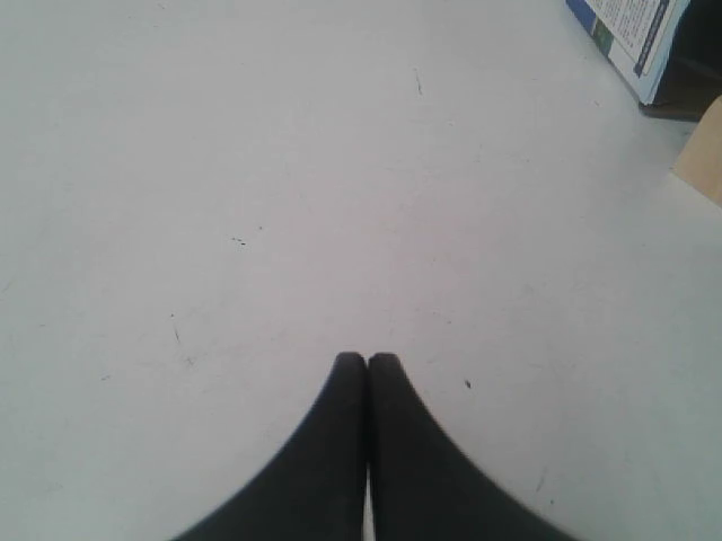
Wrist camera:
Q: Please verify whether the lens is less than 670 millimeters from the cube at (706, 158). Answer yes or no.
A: yes
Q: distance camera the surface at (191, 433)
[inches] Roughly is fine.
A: The depth is 9 inches.
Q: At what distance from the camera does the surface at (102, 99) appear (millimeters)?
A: Its depth is about 430 millimeters.
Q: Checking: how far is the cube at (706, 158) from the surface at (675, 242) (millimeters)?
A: 80 millimeters
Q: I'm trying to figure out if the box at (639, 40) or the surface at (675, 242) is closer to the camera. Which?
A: It's the surface at (675, 242).
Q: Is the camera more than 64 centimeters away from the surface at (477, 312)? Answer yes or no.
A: no
